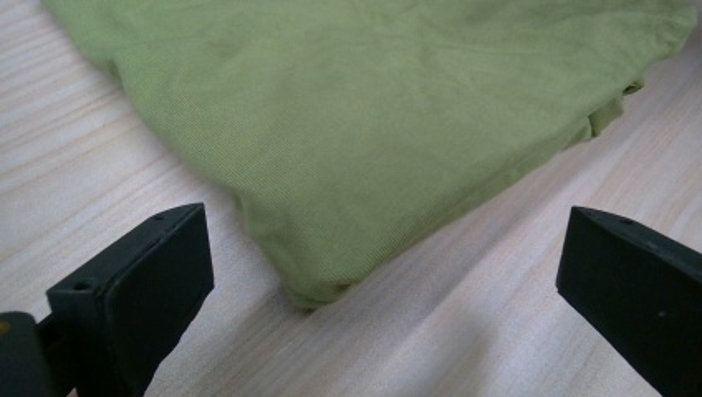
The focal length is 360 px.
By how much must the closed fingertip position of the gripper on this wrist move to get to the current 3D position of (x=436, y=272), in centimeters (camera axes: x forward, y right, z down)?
(0.9, 1.9, 1.8)

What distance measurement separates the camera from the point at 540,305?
120 mm

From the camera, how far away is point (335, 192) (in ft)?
0.316

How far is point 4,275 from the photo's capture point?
0.369 feet

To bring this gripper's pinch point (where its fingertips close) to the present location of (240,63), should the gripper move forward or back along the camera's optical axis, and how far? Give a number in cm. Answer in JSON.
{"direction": "forward", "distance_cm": 2.1}

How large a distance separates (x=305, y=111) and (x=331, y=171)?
2.8cm

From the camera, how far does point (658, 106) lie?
0.169m

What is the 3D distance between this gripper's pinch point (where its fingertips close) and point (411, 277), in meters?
0.023

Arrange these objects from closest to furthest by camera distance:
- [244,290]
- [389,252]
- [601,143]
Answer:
[389,252] → [244,290] → [601,143]

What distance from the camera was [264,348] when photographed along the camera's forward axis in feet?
0.353

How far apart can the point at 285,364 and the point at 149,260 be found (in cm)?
5.8

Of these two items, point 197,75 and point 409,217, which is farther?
point 197,75

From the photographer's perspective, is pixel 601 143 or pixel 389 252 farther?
pixel 601 143

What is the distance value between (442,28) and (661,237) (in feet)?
0.397

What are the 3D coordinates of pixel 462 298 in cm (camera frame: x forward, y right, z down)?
(11.9, 3.7, 3.3)

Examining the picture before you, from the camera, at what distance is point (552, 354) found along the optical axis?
112 mm

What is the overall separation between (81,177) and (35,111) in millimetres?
41

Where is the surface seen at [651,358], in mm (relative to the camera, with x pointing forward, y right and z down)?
(67, 56, 30)

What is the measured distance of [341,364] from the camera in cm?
10.7

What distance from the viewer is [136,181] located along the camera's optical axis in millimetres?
131

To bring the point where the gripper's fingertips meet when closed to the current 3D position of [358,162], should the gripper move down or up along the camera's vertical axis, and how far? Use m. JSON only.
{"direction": "up", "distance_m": 0.018}

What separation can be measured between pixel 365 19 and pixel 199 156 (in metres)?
0.105

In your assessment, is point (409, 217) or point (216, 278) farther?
point (216, 278)

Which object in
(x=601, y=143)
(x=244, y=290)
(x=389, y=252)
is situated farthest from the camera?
(x=601, y=143)

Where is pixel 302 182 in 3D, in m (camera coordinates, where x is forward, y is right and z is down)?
(0.097, -0.013, -0.004)

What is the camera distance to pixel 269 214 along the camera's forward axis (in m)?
0.095
